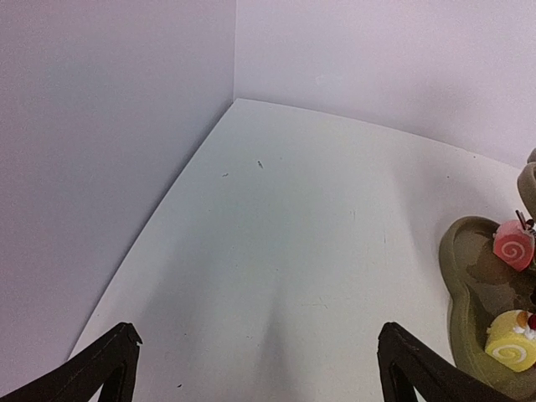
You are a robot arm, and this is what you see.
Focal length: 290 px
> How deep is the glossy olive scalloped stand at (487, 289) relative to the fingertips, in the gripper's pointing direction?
10.8 centimetres forward.
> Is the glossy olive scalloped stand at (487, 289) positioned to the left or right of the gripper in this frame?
Hmm, right.
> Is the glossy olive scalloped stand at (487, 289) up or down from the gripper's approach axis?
Move the gripper down.
